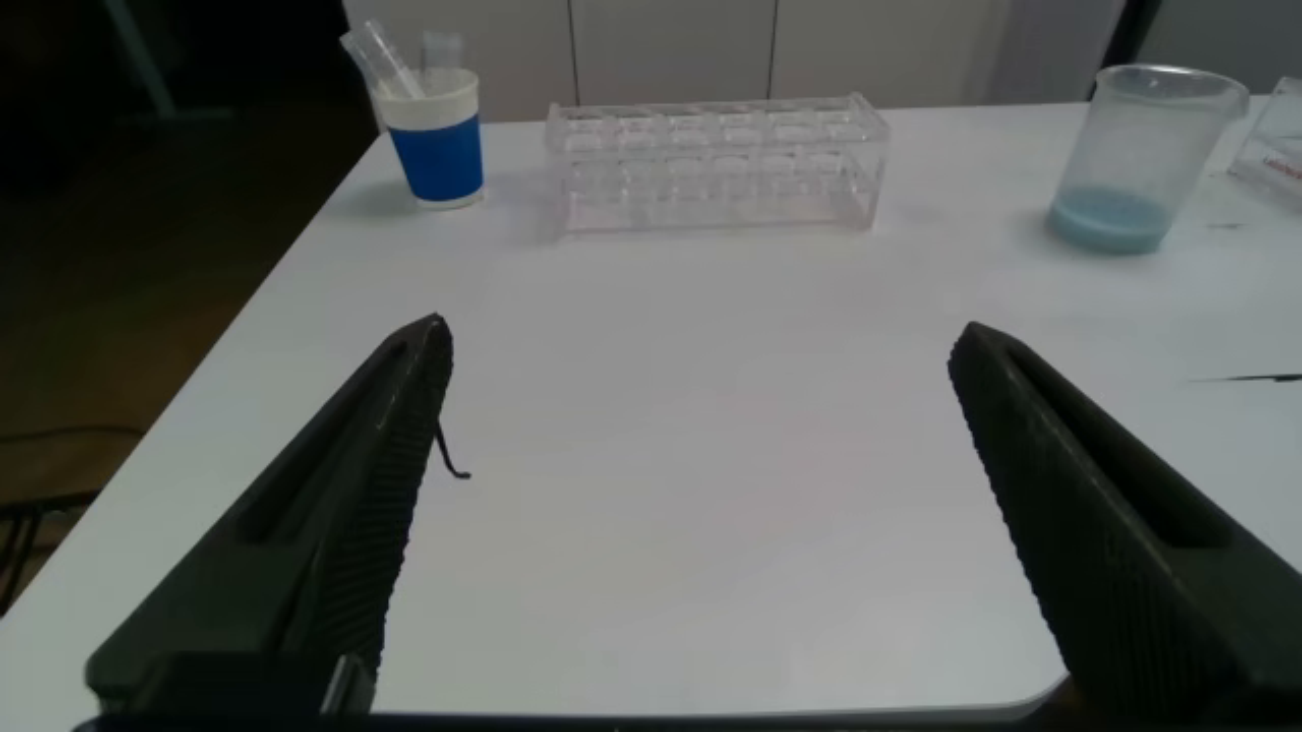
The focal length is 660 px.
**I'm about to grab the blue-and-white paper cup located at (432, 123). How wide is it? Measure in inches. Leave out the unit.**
2.6

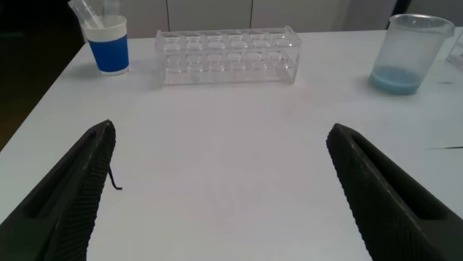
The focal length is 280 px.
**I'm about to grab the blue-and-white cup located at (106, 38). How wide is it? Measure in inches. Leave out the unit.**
2.5

